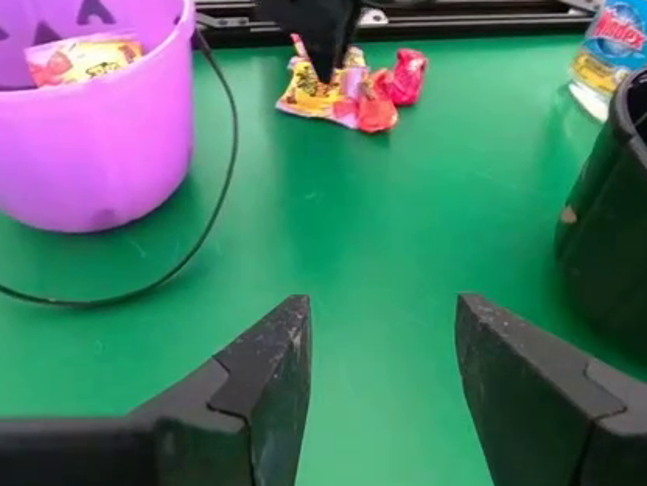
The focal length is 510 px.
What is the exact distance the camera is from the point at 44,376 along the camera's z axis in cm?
29.7

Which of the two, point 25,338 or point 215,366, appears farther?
point 25,338

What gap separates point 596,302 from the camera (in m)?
0.315

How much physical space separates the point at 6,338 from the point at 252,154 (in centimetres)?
22.2

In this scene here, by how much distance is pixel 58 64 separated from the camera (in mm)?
350

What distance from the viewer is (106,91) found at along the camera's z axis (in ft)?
0.856

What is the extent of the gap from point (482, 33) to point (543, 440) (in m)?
0.605

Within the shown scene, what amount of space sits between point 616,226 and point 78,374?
1.053 ft

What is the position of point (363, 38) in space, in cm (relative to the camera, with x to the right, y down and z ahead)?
(4.4, -22.8, 55.6)

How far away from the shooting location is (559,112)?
50.3 centimetres

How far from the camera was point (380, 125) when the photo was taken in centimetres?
44.9

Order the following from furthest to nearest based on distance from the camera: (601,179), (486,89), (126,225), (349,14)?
(486,89), (126,225), (349,14), (601,179)

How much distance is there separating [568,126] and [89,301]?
45.0 cm

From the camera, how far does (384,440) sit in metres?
0.286

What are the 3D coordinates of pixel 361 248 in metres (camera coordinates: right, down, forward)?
(0.028, 0.004, 0.373)

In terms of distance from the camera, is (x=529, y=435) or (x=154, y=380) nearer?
(x=529, y=435)

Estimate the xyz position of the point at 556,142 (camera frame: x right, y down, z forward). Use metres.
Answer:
(0.220, -0.095, 0.471)

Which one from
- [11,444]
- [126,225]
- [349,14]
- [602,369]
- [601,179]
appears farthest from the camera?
[126,225]

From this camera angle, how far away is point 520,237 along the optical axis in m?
0.391

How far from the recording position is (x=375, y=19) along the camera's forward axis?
55.6 cm

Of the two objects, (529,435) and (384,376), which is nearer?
(529,435)

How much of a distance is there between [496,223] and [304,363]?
1.118ft

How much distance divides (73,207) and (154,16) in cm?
15.2
